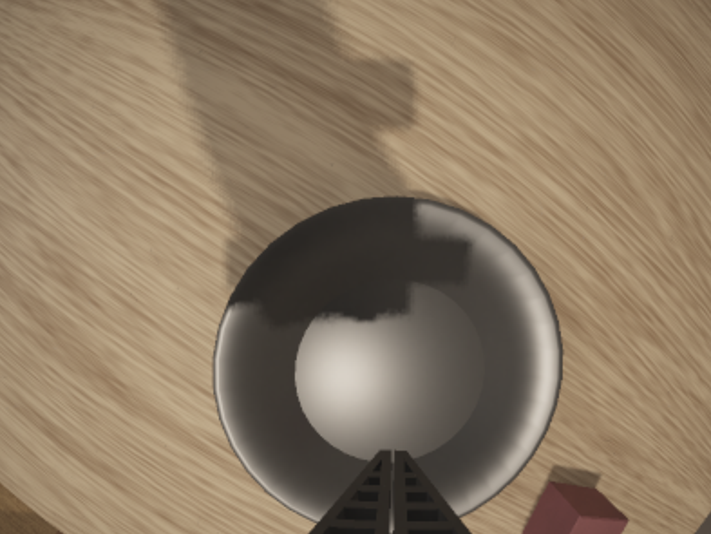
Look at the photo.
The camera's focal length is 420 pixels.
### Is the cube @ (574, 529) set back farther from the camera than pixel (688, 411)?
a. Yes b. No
b

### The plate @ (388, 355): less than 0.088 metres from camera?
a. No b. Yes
a

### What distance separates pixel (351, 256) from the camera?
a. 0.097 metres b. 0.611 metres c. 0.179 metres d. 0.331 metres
c

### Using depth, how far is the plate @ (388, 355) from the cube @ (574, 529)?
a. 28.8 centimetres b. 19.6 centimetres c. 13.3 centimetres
c

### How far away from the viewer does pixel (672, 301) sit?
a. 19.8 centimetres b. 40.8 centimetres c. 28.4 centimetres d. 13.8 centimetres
a

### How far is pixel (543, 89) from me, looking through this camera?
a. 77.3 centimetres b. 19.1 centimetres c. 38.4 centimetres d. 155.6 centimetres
b

